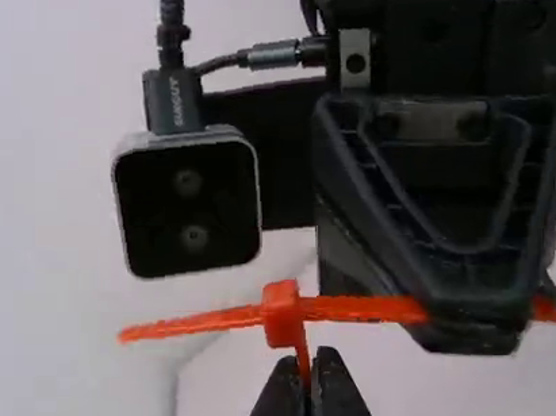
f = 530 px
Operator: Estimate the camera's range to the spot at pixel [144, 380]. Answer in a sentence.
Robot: In this image, the depth of the spot at pixel [144, 380] is roughly 87.0 centimeters.
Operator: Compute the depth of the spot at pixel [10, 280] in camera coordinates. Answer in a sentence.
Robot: The spot at pixel [10, 280] is at a depth of 75.8 centimeters.
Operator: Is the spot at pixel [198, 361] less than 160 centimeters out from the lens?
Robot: yes
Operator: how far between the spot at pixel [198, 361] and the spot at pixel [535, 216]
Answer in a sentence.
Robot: As the crow flies, the spot at pixel [198, 361] to the spot at pixel [535, 216] is 89.9 centimeters.
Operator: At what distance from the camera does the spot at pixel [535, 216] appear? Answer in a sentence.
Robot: From the lens, the spot at pixel [535, 216] is about 10.2 centimeters away.
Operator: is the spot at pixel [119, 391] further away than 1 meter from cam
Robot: no
